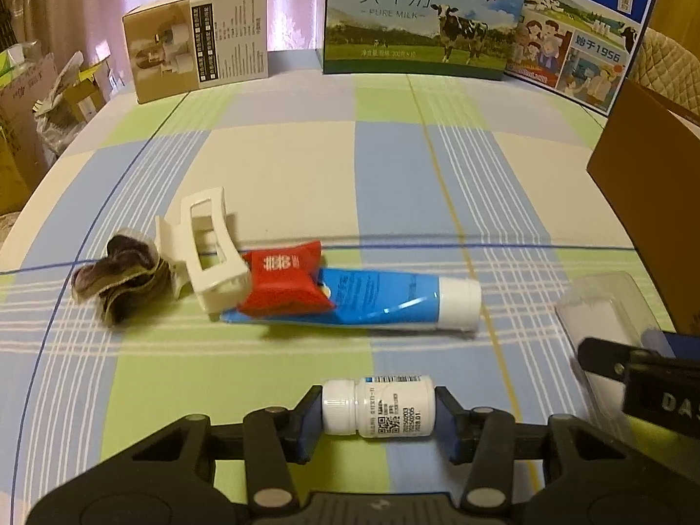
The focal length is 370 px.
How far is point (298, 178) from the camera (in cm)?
27.0
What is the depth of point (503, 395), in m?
0.18
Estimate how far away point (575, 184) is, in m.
0.31
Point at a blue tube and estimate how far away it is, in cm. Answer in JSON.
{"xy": [367, 297], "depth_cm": 19.1}
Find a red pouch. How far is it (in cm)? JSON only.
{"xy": [283, 273], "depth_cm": 17.4}
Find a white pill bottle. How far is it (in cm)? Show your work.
Position in the image: (372, 405)
Opposite edges: (377, 376), (379, 437)
Apparent size = √((379 - 377)² + (437 - 376)²) = 61 px
Physical size ≈ 2.5 cm
Distance = focal length × physical size / apparent size = 370 × 2.5 / 61 = 15.2 cm
